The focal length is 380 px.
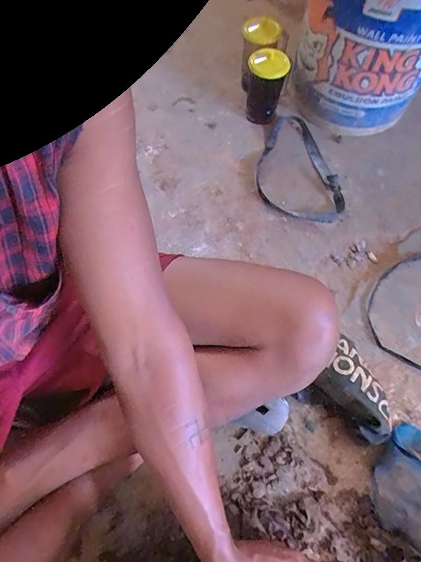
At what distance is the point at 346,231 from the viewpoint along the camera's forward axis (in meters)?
0.732

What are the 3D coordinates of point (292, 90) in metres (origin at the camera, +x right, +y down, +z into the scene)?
(0.192, -0.446, 0.883)

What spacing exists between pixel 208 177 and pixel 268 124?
0.212 meters

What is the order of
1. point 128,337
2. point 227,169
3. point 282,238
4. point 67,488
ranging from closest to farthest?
1. point 128,337
2. point 67,488
3. point 282,238
4. point 227,169

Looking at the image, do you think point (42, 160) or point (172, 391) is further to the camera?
point (172, 391)

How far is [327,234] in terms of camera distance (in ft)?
2.407

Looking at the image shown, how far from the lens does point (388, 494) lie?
1.634ft

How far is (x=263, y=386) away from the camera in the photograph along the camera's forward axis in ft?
1.331

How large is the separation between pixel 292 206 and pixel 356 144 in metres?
0.226

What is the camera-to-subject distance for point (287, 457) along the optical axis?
54.9 cm

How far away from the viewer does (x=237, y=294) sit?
1.404ft

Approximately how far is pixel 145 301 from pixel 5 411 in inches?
10.02

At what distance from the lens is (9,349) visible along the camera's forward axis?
14.96 inches

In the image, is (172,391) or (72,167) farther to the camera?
(172,391)

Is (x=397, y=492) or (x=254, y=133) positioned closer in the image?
(x=397, y=492)

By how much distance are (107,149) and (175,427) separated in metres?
0.252

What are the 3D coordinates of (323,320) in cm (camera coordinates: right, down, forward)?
(11.6, 4.0, 38.6)

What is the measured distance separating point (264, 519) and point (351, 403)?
0.651 feet

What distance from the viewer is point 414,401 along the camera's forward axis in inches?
23.29

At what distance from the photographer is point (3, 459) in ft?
1.425

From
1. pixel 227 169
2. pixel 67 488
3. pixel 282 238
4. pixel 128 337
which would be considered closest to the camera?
pixel 128 337

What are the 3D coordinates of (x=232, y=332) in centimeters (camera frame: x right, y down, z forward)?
(2.4, 5.6, 41.0)

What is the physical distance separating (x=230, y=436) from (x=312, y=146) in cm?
63.2
